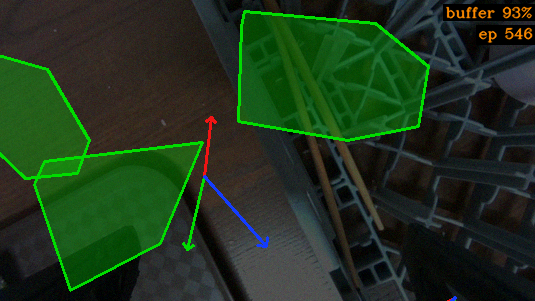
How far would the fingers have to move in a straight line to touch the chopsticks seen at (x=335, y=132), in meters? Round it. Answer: 0.13
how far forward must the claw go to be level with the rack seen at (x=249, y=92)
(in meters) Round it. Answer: 0.07
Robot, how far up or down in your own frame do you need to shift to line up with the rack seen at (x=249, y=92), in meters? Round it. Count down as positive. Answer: -0.04
